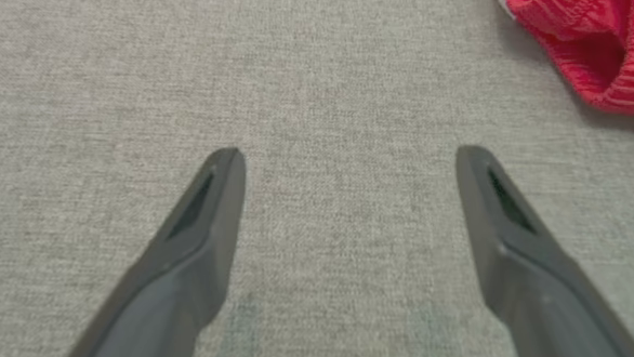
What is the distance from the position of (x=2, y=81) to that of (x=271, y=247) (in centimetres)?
10.7

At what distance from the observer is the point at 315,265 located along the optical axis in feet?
0.486

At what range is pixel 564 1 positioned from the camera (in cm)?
17.1

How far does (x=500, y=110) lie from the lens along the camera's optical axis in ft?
0.603

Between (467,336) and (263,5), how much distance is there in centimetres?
14.5

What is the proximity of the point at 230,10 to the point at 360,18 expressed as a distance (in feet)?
0.169

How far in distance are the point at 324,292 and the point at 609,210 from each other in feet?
0.310

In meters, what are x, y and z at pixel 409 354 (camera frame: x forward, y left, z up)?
(0.137, -0.023, -0.044)

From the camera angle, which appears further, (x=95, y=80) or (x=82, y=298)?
(x=95, y=80)

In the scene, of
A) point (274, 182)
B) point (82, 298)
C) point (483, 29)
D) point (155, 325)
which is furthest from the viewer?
point (483, 29)

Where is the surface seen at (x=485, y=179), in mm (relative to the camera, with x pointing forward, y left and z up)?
(92, -30, 0)

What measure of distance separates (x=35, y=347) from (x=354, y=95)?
116 mm

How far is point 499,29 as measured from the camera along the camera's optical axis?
212 millimetres

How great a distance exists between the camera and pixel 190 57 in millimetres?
190

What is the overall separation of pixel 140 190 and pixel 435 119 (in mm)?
96

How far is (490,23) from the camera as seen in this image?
215 millimetres

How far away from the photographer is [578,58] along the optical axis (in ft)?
0.623

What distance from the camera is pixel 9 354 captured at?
13.3cm

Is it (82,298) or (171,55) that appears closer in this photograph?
(82,298)

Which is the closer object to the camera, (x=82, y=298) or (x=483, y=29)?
(x=82, y=298)

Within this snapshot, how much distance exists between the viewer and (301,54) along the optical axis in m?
0.195

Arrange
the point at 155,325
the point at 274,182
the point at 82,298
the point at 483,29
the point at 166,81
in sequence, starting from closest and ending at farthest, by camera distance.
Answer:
the point at 155,325 < the point at 82,298 < the point at 274,182 < the point at 166,81 < the point at 483,29

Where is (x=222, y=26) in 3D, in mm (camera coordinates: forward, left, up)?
(202, 36, 58)
